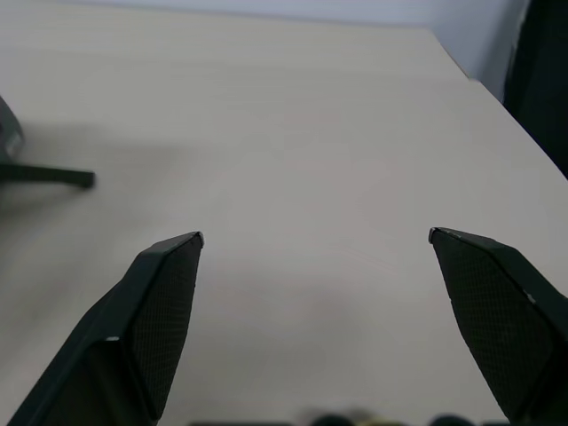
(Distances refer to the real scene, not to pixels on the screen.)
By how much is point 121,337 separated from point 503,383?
0.246ft

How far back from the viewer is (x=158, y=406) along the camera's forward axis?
69 mm

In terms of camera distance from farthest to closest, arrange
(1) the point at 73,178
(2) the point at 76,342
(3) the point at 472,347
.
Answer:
(1) the point at 73,178, (3) the point at 472,347, (2) the point at 76,342

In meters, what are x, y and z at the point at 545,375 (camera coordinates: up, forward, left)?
(-0.029, 0.061, -0.047)

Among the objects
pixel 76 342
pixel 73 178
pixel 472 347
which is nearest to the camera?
pixel 76 342

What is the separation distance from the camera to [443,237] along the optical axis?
0.096 m

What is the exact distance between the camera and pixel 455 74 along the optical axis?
428 millimetres

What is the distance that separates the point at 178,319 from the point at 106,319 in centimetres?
2.3

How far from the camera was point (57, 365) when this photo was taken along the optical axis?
0.181ft

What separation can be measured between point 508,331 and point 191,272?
0.242ft

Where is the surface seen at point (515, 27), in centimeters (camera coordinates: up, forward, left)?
(30.1, 56.2, -38.4)

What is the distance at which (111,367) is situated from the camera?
0.193ft

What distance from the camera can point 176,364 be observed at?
0.081 meters

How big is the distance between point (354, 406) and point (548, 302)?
92mm

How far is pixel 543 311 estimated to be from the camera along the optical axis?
0.201 feet

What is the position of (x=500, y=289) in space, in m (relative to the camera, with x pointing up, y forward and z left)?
(-0.016, 0.071, -0.045)

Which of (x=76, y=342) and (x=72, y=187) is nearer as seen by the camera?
(x=76, y=342)

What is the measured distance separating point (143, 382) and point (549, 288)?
7.8 centimetres

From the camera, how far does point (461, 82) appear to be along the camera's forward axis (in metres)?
0.410

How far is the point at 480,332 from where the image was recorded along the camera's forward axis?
0.079 meters

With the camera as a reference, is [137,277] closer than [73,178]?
Yes

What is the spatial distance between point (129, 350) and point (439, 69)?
47.9 centimetres
